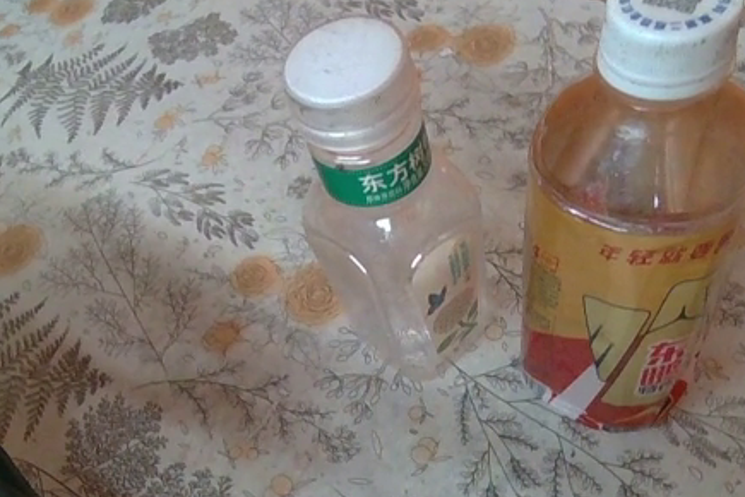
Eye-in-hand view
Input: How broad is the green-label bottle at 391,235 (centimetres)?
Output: 6.3
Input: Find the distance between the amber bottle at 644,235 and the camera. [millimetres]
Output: 174
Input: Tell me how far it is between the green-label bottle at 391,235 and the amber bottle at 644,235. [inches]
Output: 3.5
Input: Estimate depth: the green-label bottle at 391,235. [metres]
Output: 0.235
